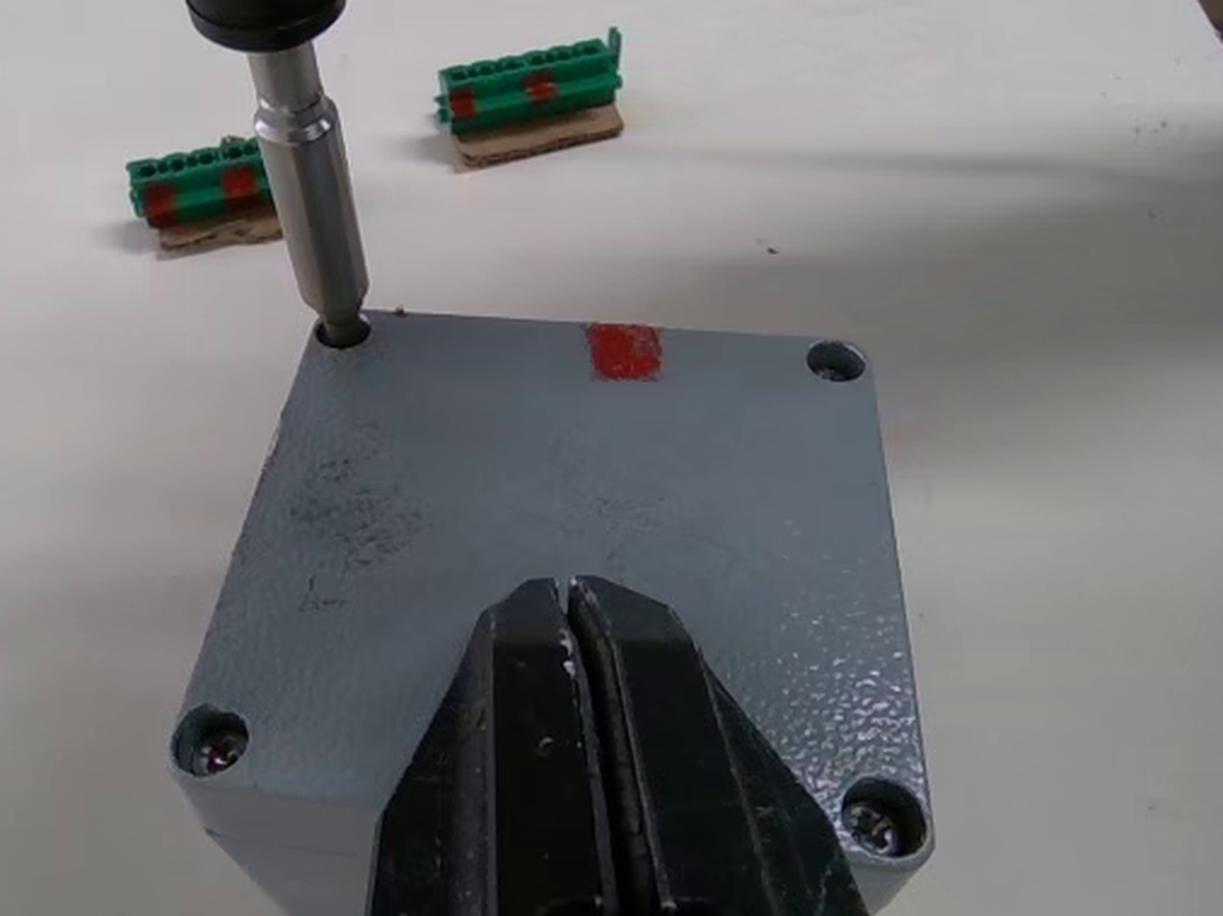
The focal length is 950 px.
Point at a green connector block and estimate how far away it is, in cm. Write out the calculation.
Location: (484, 95)
Edges: (438, 107), (617, 64)
Size in pixels = √((617 − 438)² + (107 − 64)²) = 184 px
Actual size ≈ 4.8 cm
Distance from the camera = focal length × actual size / size in pixels = 950 × 4.8 / 184 = 24.8 cm
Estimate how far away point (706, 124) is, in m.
0.25
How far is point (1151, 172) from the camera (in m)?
0.23
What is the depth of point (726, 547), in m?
0.11
